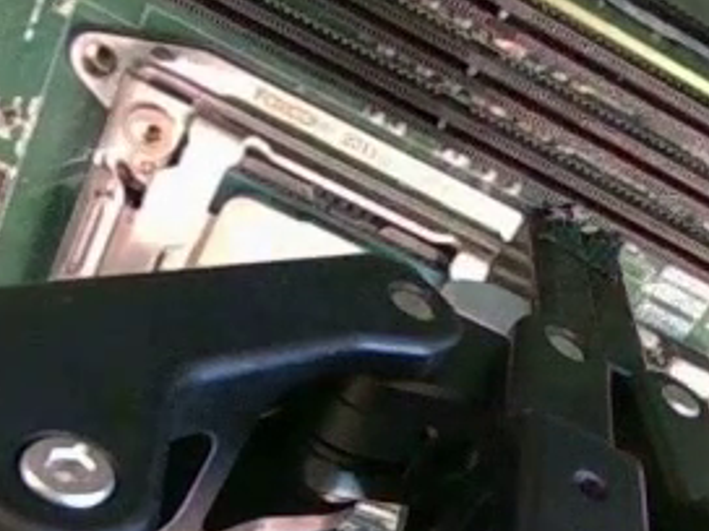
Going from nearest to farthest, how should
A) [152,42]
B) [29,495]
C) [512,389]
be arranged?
[29,495] → [512,389] → [152,42]

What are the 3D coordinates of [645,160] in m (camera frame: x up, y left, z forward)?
(0.018, -0.048, 0.169)

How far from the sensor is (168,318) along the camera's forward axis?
0.313 ft

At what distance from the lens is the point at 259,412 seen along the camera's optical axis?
10.0 cm

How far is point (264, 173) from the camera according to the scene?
0.18 meters

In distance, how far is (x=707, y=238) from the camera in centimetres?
17.6

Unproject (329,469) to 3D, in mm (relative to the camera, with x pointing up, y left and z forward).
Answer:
(-22, 2, 108)

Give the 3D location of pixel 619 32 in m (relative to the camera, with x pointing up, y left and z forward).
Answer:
(0.036, -0.041, 0.157)

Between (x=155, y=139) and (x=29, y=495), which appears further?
(x=155, y=139)

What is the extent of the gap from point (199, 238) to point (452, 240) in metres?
0.04

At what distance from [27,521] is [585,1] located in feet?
0.39

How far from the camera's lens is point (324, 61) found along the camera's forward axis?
0.548 ft

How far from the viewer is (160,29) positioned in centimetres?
17.4

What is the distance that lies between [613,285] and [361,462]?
0.05 metres

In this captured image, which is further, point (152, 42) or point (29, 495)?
point (152, 42)

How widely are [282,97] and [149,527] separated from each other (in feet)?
0.36

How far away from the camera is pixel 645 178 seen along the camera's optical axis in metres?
0.17

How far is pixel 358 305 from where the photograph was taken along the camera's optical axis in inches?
4.31

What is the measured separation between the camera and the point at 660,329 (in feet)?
0.61

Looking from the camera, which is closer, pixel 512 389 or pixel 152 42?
pixel 512 389

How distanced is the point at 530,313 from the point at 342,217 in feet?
0.20

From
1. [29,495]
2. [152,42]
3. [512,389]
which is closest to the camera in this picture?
[29,495]

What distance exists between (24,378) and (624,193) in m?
0.12
